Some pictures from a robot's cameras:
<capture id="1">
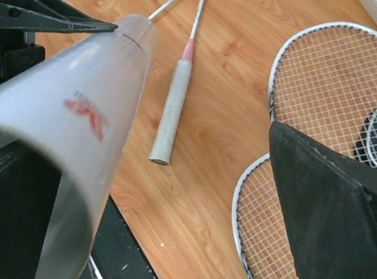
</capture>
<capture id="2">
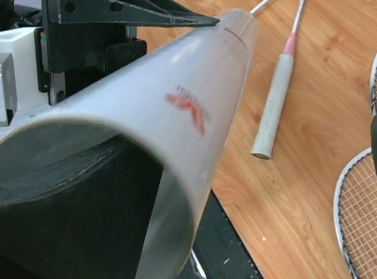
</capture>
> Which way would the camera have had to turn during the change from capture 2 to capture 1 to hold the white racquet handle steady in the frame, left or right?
Left
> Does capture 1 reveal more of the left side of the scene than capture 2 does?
No
